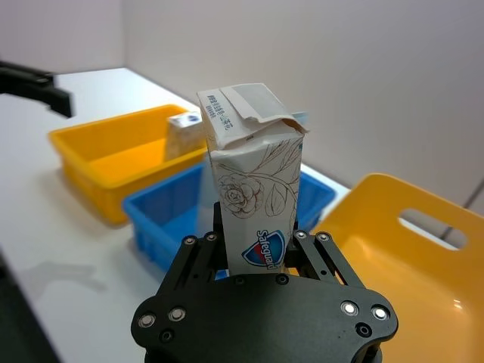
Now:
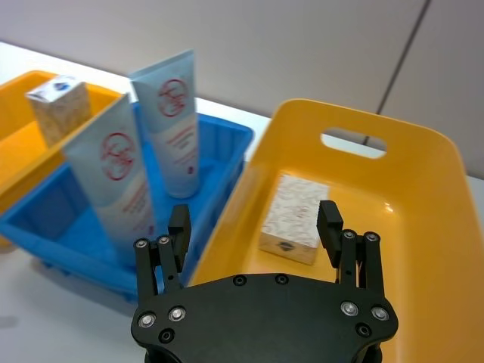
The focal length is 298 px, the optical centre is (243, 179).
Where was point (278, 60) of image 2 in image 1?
[371, 140]
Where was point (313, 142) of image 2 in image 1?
[389, 218]
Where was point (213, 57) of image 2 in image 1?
[313, 125]
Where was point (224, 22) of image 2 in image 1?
[331, 99]
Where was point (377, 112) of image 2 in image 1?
[462, 209]
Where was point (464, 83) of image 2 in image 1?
out of view
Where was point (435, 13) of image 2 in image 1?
out of view
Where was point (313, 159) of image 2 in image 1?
[385, 234]
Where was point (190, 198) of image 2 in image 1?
hidden
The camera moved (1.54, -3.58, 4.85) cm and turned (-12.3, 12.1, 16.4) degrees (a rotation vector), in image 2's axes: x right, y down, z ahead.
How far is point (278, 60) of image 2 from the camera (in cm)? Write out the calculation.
In image 1: (371, 140)
Lens distortion: small
Without the rotation = (371, 140) rotated by (12.3, -12.1, -16.4) degrees = (283, 51)
Disparity in y = 51 − 60 = -9 px, too small to triangulate
Estimated depth ≈ 45.9 cm
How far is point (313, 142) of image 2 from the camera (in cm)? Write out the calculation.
In image 1: (389, 218)
Lens distortion: small
Without the rotation = (389, 218) rotated by (12.3, -12.1, -16.4) degrees = (315, 122)
Disparity in y = 122 − 142 = -20 px
Pixels from centre = 122 − 179 = -57 px
Depth = (focal length × move down − pixels from centre × move ahead) / disparity = (298 × (-3.58) − (-57) × 4.85) / (-20) = (-1066.84 − (-276.45)) / (-20) = -790.39 / (-20) = 39.5 cm
